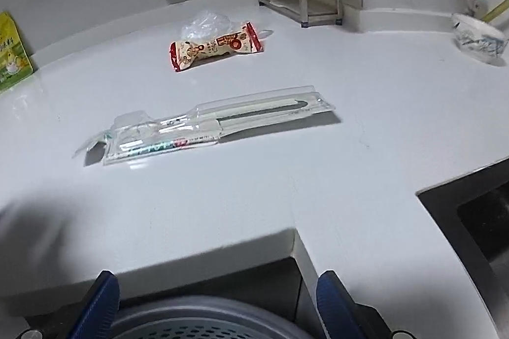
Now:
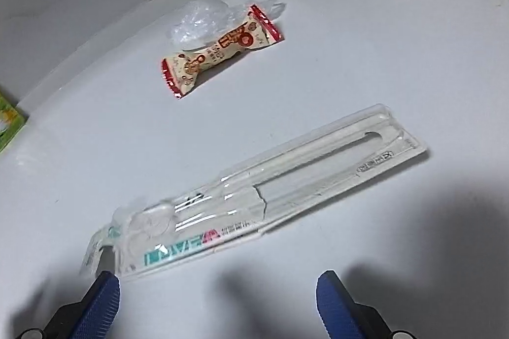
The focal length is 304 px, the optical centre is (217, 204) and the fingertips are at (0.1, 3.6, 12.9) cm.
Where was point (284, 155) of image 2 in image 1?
[241, 104]
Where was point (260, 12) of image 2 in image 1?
[252, 29]
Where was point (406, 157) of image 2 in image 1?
[318, 111]
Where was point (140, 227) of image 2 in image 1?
[130, 134]
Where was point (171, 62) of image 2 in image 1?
[178, 45]
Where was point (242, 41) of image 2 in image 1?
[232, 45]
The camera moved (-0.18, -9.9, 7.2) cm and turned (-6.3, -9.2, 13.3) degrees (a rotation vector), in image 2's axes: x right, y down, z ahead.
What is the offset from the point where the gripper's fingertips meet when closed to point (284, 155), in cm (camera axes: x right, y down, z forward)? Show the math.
In image 1: (241, 104)
Lens distortion: small
Without the rotation = (241, 104) rotated by (6.3, 9.2, -13.3) degrees = (263, 54)
Shift in y = 54 - 155 = -101 px
Pixels from centre = 54 - 204 = -150 px
Depth = (focal length * move down - pixels from centre * move ahead) / shift = (304 * (-9.9) - (-150) * 7.2) / (-101) = (-3009.6 - (-1080)) / (-101) = -1929.6 / (-101) = 19.1 cm
Right of the camera = (x - centre x) * depth / focal length = (284 - 217) * 19.1 / 304 = 4.2 cm
Down from the camera = (y - centre y) * depth / focal length = (155 - 204) * 19.1 / 304 = -3.1 cm
From the fingertips = (right, down, depth) - fingertips = (4.2, -3.1, 19.1) - (0.1, 3.6, 12.9) = (4.1, -6.7, 6.2) cm
If I closed now, would that point be between the fingertips? no
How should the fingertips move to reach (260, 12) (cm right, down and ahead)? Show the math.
In image 1: (252, 29)
Lens distortion: too large to triangulate
Depth ≈ 25.9 cm
Right of the camera ≈ 4.3 cm
Down from the camera ≈ -19.3 cm
From the fingertips = (right, down, depth) - fingertips = (4.3, -19.3, 25.9) - (0.1, 3.6, 12.9) = (4.2, -22.9, 13.0) cm
If I closed now, would that point be between the fingertips? no
